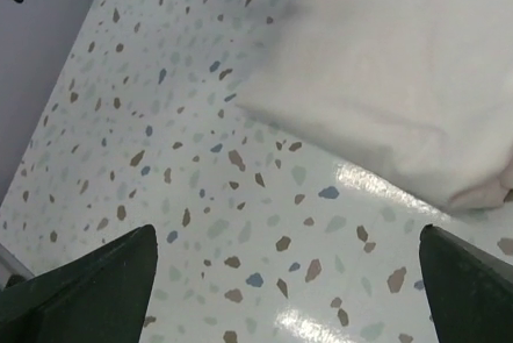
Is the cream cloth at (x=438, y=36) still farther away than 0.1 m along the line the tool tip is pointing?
Yes.
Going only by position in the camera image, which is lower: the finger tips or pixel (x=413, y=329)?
Pixel (x=413, y=329).
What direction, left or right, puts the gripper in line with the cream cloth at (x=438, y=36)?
Right.
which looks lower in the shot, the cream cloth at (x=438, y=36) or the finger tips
The finger tips.
